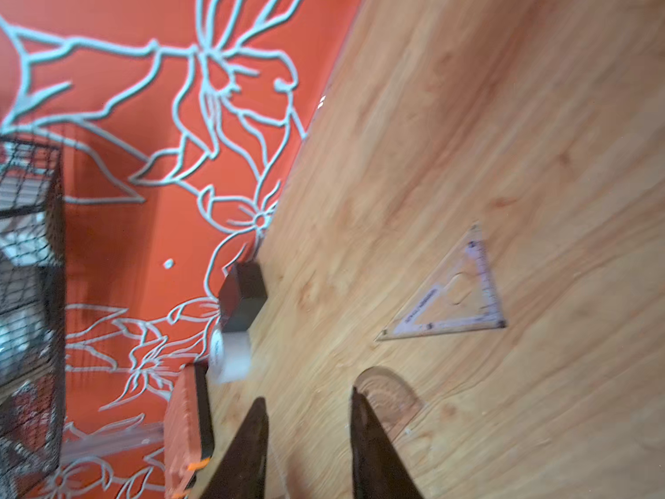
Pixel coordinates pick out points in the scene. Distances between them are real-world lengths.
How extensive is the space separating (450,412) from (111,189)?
45.9 centimetres

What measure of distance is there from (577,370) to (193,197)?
0.462m

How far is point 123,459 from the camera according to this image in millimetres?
781

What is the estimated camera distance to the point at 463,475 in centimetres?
21.6

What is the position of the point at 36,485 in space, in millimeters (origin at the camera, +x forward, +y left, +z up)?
(663, 709, -526)

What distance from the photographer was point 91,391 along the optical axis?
0.634 m

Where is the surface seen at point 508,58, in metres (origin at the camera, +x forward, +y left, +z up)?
(0.211, -0.120, 0.122)

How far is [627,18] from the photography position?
0.544ft

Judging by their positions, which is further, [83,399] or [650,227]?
[83,399]

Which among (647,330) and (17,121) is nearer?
(647,330)

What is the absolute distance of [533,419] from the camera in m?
0.186

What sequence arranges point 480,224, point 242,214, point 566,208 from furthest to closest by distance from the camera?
point 242,214 > point 480,224 > point 566,208

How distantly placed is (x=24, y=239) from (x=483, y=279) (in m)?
0.419

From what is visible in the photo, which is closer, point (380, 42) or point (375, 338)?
point (375, 338)

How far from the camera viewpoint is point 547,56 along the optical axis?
0.634 feet

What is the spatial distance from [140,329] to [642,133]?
28.21 inches

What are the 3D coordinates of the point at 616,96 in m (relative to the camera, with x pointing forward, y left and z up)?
(0.167, -0.149, 0.076)

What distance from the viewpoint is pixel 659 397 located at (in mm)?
150

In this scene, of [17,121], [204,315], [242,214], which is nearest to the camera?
[17,121]

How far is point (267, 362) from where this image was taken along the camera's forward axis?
45.9 centimetres

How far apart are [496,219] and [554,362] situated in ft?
0.281

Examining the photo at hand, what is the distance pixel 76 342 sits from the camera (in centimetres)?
52.6

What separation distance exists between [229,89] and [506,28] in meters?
0.301
